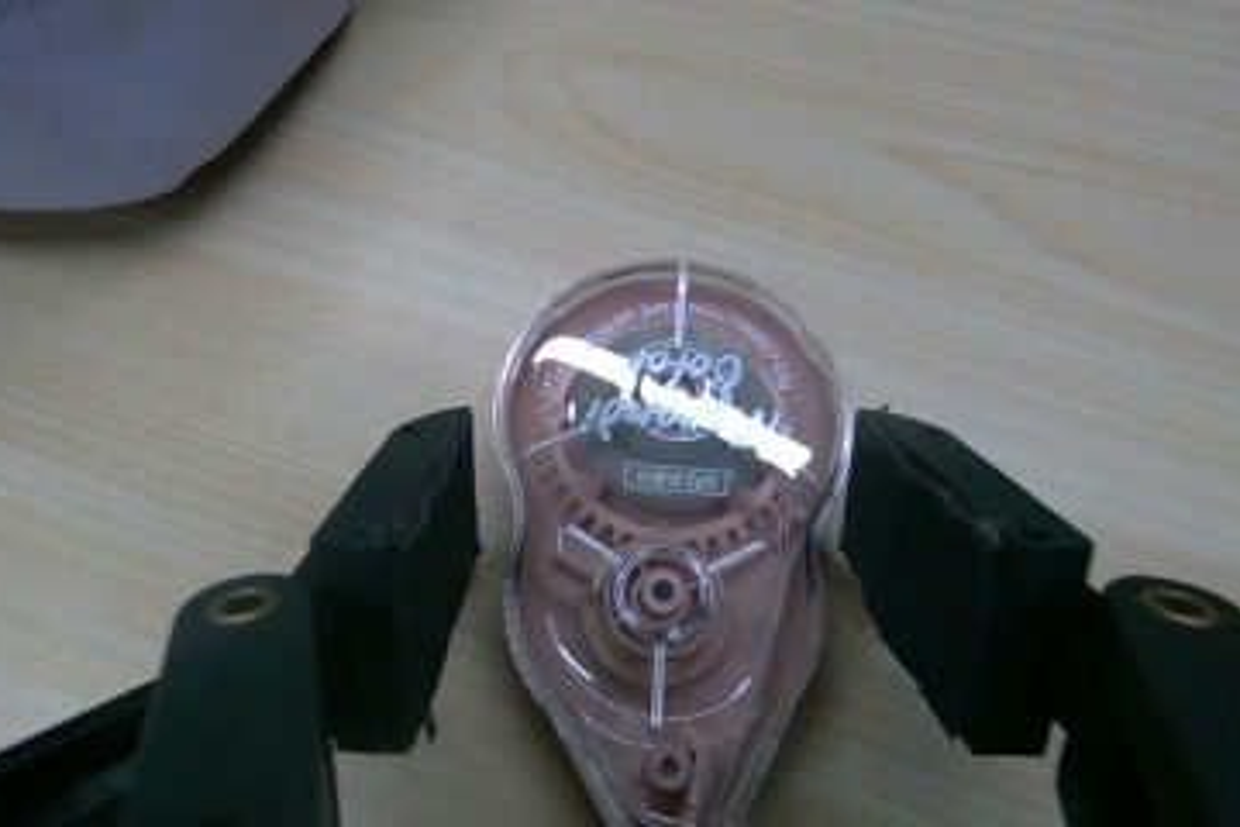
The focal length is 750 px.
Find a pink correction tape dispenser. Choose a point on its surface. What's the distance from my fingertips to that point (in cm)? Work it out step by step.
Where the fingertips would meet: at (657, 456), depth: about 11.2 cm
Pink correction tape dispenser: at (673, 411), depth: about 10.5 cm
Forward = object depth - fingertip depth = 10.5 - 11.2 = -0.7 cm
Right of the fingertips: about 0.2 cm
Down from the fingertips: about -0.7 cm
Straight-line distance = sqrt(forward^2 + right^2 + down^2) = sqrt((-0.7)^2 + 0.2^2 + (-0.7)^2) = 1.0 cm
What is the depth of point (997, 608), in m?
0.066
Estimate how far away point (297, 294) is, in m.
0.135
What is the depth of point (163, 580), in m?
0.110
